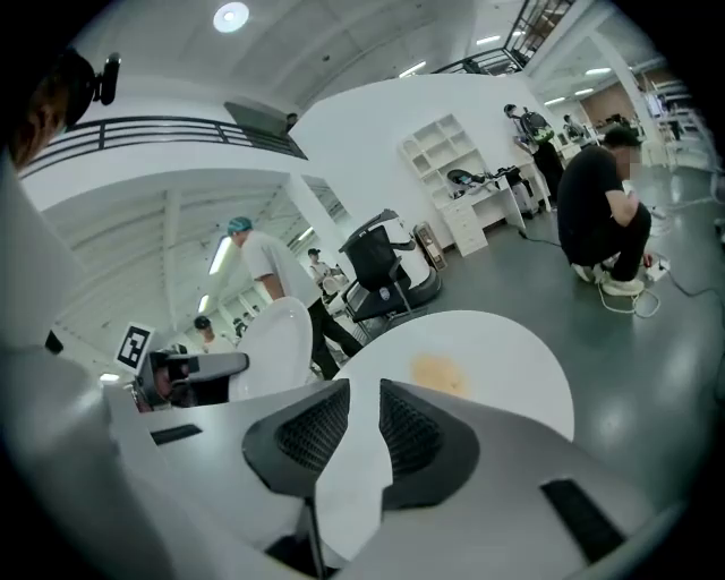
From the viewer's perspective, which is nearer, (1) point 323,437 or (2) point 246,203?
(1) point 323,437

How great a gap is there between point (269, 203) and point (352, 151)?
1.670m

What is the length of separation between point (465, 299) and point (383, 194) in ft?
6.707

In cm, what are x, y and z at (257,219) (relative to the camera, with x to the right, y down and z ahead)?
(-196.4, -138.7, 275.1)

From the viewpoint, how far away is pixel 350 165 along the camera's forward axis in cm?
239.9

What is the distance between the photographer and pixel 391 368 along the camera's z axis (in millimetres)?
378

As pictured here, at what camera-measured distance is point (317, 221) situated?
85.04 inches

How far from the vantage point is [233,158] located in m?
1.242

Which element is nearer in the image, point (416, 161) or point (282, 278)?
point (282, 278)

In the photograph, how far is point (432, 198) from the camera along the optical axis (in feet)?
7.258

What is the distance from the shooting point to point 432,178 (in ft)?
6.943

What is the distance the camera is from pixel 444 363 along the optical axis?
0.255 meters

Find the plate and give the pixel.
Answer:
(279,340)

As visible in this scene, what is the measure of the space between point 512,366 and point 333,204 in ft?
16.268

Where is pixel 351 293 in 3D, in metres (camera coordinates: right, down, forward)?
(-0.138, 0.008, 2.086)

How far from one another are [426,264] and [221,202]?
269.1cm

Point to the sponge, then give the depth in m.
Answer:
(437, 372), 0.247 m

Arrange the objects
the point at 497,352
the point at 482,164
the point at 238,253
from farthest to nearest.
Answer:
the point at 238,253
the point at 482,164
the point at 497,352

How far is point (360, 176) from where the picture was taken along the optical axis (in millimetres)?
2446
